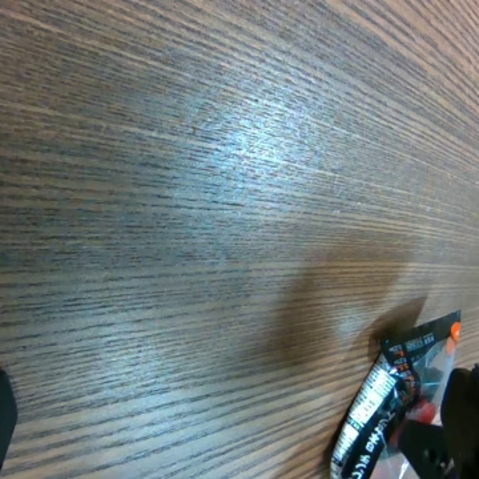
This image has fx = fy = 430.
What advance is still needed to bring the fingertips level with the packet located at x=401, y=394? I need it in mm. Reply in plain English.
Roughly 89 mm.
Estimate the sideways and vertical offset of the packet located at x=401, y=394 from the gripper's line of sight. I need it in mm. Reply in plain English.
87 mm right and 92 mm down in the gripper's frame.
